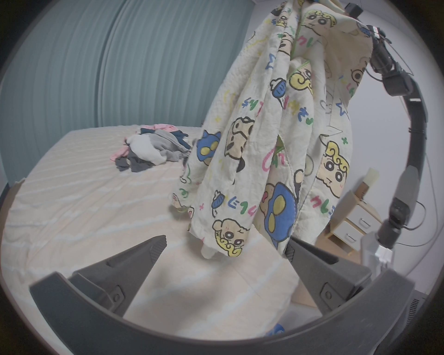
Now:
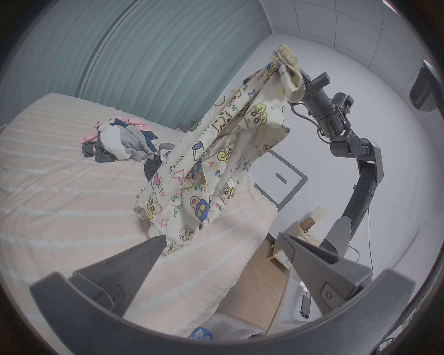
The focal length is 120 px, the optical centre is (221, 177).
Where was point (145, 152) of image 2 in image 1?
[180, 151]
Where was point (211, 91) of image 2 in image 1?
[223, 79]
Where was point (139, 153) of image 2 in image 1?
[174, 153]
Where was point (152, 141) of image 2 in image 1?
[183, 139]
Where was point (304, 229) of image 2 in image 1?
[360, 197]
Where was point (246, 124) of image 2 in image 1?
moved
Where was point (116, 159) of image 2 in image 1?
[153, 164]
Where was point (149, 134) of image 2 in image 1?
[179, 133]
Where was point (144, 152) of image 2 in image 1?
[179, 151]
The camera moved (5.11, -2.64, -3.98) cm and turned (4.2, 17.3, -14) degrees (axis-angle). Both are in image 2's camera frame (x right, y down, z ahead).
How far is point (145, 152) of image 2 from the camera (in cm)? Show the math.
Match in image 1: (180, 151)
Lens distortion: too large to triangulate
Depth ≈ 50.6 cm
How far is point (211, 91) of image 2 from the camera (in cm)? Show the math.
Match in image 1: (223, 79)
Lens distortion: too large to triangulate
Depth ≈ 163.9 cm
